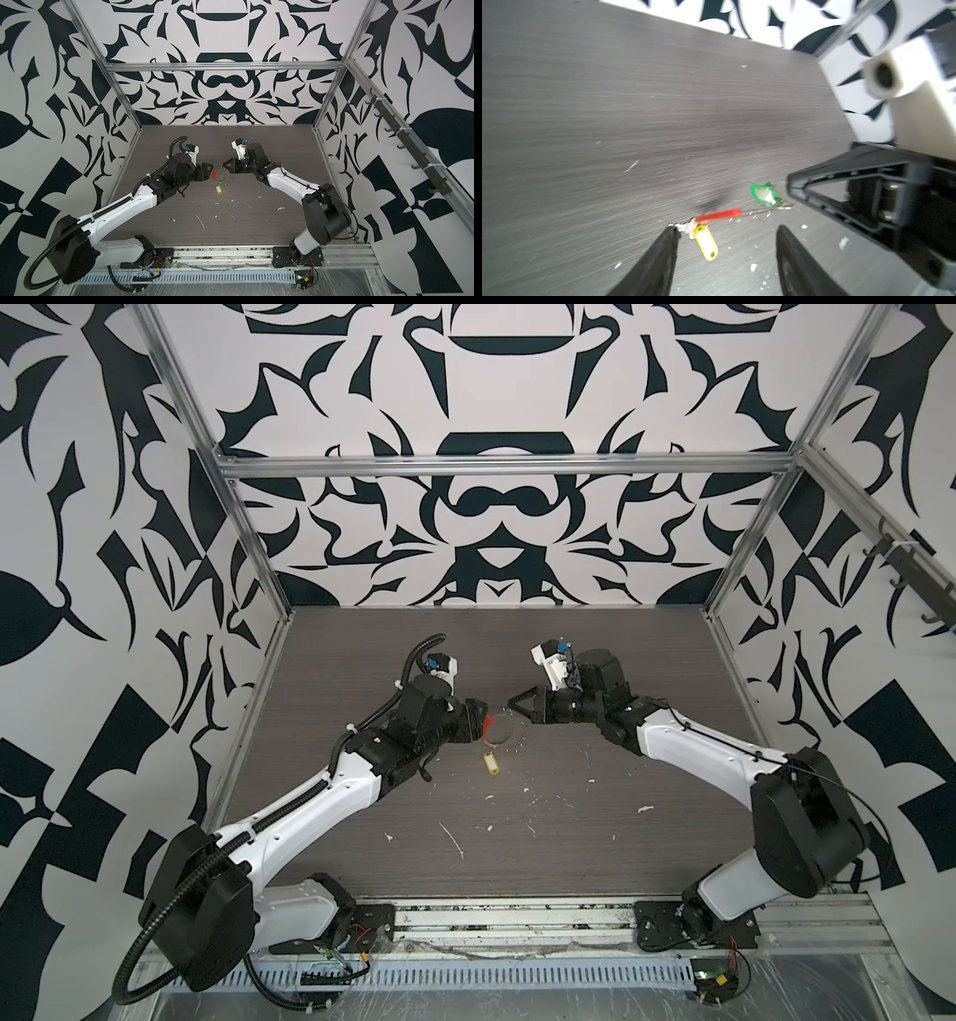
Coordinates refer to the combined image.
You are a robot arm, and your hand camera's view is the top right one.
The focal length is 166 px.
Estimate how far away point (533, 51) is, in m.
0.253
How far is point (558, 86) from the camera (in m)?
0.249
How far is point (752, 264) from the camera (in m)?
0.267
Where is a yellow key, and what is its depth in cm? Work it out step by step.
Pixel: (706, 241)
Edge pixels: (698, 226), (714, 259)
Size in pixels = √((714 − 698)² + (259 − 226)²) = 37 px
Real size ≈ 5.1 cm
Depth = focal length × real size ÷ size in pixels = 166 × 5.1 ÷ 37 = 22.9 cm
